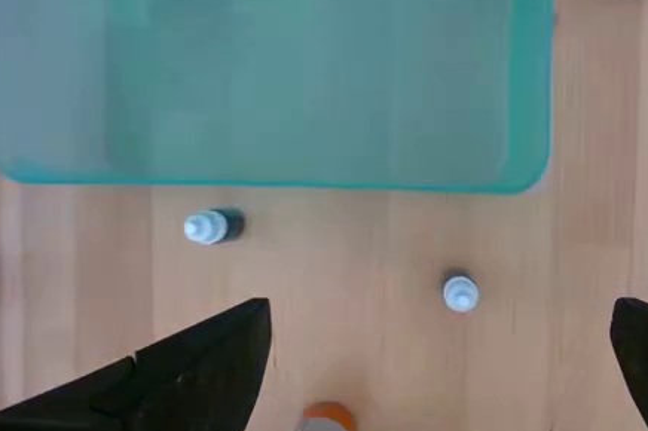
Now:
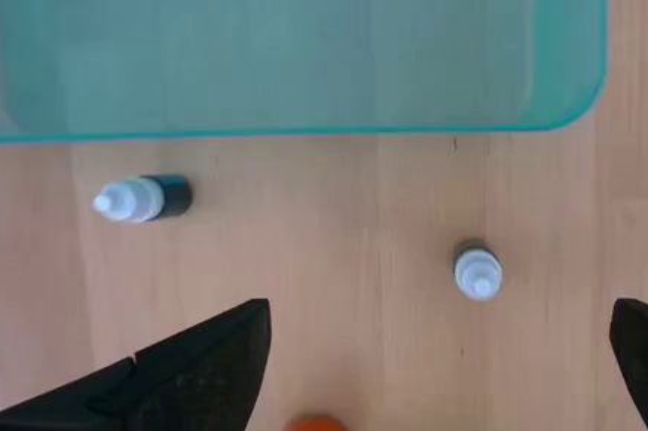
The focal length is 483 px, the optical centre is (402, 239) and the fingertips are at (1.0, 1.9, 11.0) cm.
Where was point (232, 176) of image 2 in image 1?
[276, 214]
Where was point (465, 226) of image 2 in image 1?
[453, 259]
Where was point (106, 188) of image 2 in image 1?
[191, 217]
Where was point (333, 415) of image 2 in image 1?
[342, 402]
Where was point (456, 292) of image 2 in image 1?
[443, 307]
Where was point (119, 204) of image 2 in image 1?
[201, 229]
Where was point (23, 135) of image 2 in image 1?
[118, 178]
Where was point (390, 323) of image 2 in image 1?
[390, 330]
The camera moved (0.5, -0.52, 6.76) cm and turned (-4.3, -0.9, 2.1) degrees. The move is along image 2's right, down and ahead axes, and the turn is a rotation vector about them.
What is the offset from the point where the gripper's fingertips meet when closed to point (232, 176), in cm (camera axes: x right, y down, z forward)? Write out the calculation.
Match in image 1: (276, 214)
Lens distortion: small
Corrected for the turn = (276, 214) rotated by (4.3, 0.9, -2.1) degrees = (282, 182)
Shift in x = 282 - 232 = 50 px
Pixels from centre = 282 - 402 = -120 px
Depth = (focal length * move right - pixels from centre * move ahead) / shift = (483 * 0.5 - (-120) * 6.76) / 50 = (241.5 - (-811.2)) / 50 = 1052.7 / 50 = 21.1 cm
Right of the camera = (x - centre x) * depth / focal length = (232 - 402) * 21.1 / 483 = -7.4 cm
Down from the camera = (y - centre y) * depth / focal length = (176 - 239) * 21.1 / 483 = -2.8 cm
From the fingertips = (right, down, depth) - fingertips = (-7.4, -2.8, 21.1) - (1.0, 1.9, 11.0) = (-8.4, -4.7, 10.1) cm
Between the fingers? no
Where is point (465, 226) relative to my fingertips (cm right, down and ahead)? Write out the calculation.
Match in image 1: (453, 259)
Lens distortion: small
Corrected for the turn = (453, 259) rotated by (4.3, 0.9, -2.1) degrees = (461, 221)
Shift in y = 221 - 226 = -5 px, too small to triangulate
Depth ≈ 21.4 cm
Right of the camera = (x - centre x) * depth / focal length = (465 - 402) * 21.4 / 483 = 2.8 cm
Down from the camera = (y - centre y) * depth / focal length = (226 - 239) * 21.4 / 483 = -0.6 cm
From the fingertips = (right, down, depth) - fingertips = (2.8, -0.6, 21.4) - (1.0, 1.9, 11.0) = (1.8, -2.5, 10.4) cm
Between the fingers? no
